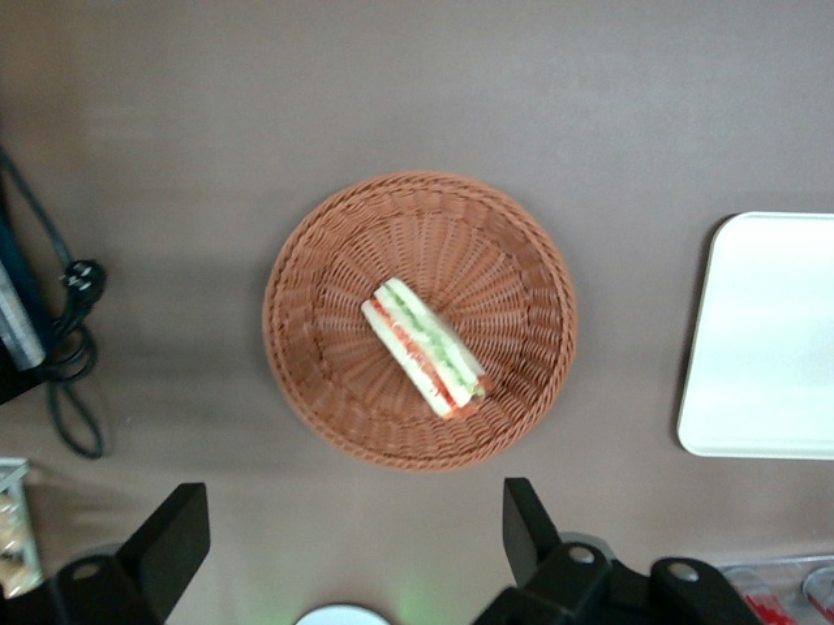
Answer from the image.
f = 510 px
pointing line of jaws within 5 centimetres of the sandwich
Return a boolean.
true
does the basket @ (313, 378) fall within 80 centimetres of gripper tips
Return a boolean.
true
After a 52 centimetres push forward along its pointing axis, is the end effector still shy of the sandwich? Return a boolean.
false
